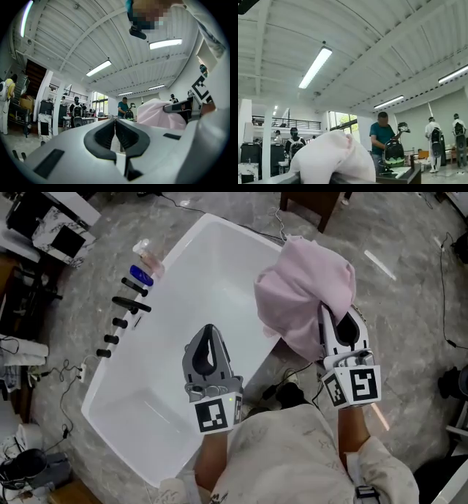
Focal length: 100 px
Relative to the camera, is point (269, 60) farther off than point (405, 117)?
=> Nope.
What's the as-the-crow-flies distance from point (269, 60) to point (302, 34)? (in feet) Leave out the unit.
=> 3.0
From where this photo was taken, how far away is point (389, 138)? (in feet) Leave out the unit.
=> 6.1
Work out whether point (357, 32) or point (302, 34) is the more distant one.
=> point (357, 32)
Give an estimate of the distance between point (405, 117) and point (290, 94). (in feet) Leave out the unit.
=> 16.9
